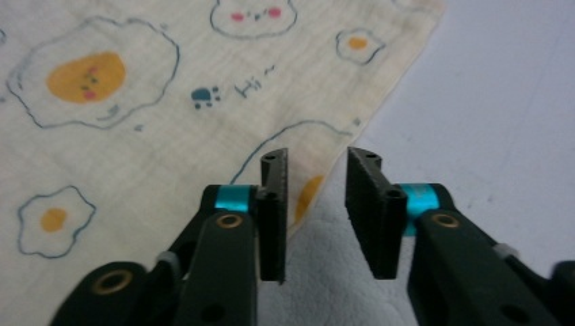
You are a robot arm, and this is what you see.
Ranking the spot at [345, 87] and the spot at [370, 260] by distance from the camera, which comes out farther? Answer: spot at [345, 87]
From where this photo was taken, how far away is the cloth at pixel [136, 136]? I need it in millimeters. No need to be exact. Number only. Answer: 136
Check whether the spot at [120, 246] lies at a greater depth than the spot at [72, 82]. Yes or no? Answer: No.
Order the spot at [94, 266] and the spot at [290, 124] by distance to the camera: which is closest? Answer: spot at [94, 266]
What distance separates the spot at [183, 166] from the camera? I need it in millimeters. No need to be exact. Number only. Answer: 129
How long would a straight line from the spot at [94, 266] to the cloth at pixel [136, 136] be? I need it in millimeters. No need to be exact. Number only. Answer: 58
